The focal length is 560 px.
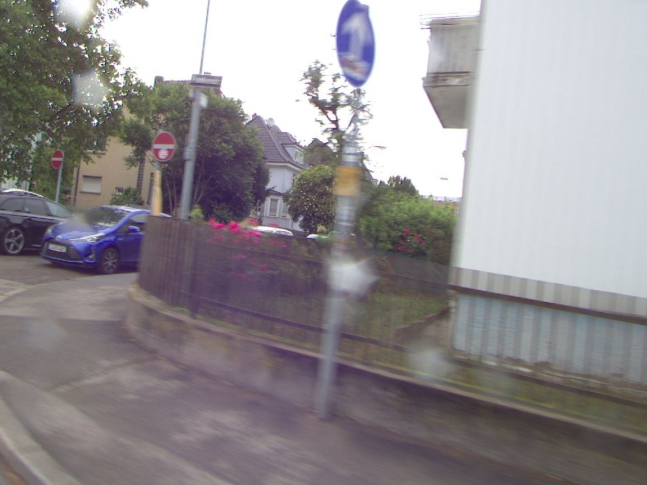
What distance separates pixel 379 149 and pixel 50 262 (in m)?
7.31

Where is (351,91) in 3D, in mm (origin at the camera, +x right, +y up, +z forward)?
(186, 1010, 3887)

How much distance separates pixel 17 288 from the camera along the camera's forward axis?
8.53 m

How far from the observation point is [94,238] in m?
11.3

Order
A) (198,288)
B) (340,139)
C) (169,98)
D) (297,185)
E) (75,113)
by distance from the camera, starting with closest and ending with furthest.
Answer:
(198,288) < (340,139) < (75,113) < (169,98) < (297,185)

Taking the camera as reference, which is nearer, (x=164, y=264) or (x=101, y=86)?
(x=164, y=264)

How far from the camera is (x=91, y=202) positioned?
4066cm

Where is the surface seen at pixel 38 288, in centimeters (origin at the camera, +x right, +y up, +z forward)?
(-482, -76, 887)

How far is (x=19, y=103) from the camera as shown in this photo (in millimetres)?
17569

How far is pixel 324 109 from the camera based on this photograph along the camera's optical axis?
11.7 metres

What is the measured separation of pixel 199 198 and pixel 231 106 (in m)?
5.93

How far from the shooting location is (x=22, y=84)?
18.2m

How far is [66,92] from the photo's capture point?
21.7m

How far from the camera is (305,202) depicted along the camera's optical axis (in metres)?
46.7

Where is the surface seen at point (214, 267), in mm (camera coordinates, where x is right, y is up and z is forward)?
(-961, -212, 4803)

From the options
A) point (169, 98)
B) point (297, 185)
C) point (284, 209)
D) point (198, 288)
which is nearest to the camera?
point (198, 288)

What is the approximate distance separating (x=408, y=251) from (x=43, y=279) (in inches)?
405

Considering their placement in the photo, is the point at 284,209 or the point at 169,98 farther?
the point at 284,209

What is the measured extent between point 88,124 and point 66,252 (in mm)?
12961

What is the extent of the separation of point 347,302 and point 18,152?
19.5 metres

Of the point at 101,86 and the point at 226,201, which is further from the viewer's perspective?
the point at 226,201

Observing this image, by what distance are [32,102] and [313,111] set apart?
12.2 m

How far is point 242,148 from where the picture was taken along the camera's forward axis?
1186 inches
